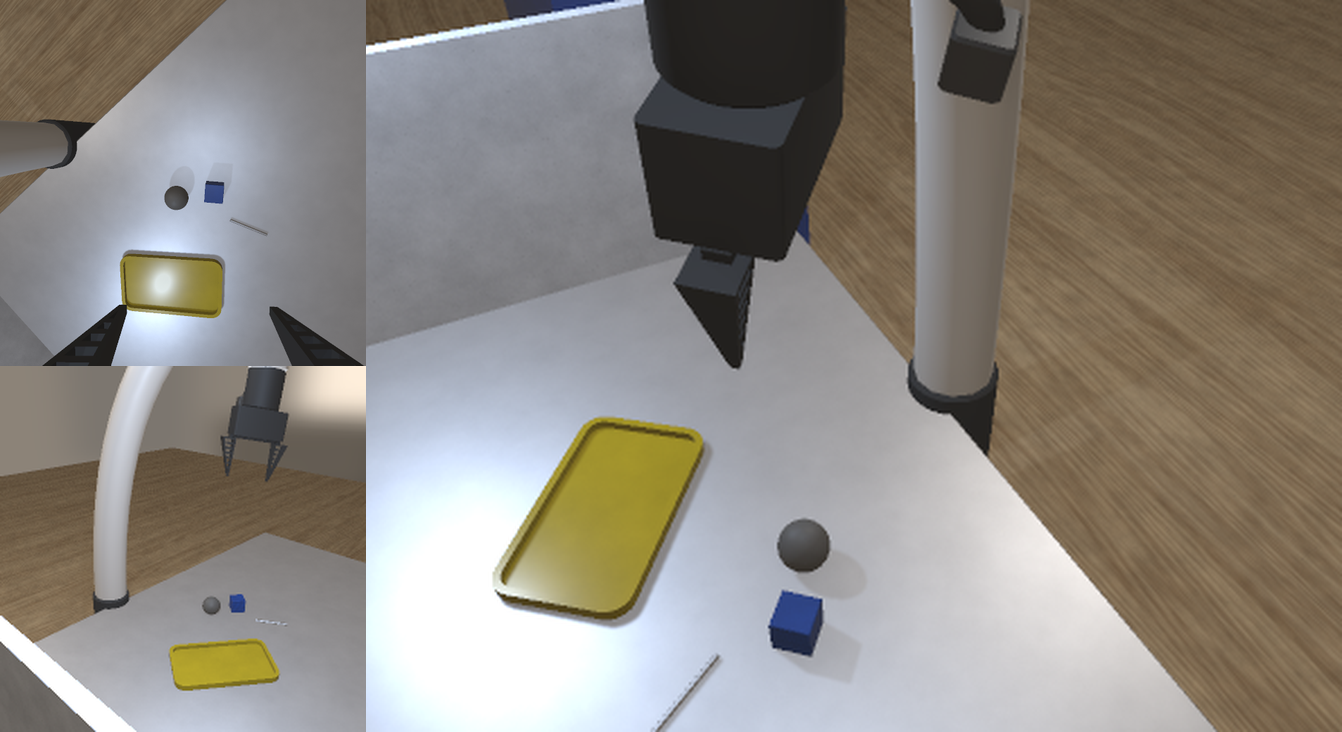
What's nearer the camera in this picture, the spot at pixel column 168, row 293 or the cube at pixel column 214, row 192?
The cube at pixel column 214, row 192
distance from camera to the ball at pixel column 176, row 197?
0.428 m
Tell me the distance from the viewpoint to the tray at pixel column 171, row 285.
0.504 m
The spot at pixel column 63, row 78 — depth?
1.181 m
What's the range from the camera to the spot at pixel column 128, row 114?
0.455 m
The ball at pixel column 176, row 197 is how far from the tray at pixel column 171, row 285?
0.194 m
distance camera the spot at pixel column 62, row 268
0.538 m
